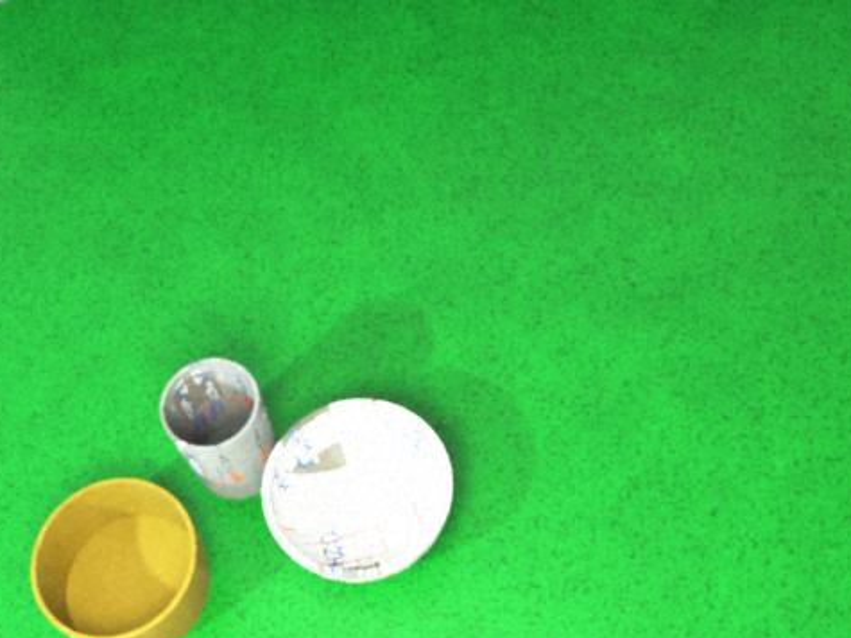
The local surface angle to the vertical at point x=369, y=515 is 90°.
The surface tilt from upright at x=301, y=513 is 51°.
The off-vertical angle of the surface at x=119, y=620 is 90°.
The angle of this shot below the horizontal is 60°.
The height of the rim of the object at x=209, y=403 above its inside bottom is 10.6 cm.
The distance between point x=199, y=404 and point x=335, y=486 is 13.4 cm.
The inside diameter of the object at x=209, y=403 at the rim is 7.5 cm.
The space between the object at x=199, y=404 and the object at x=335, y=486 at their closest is 0.7 cm.
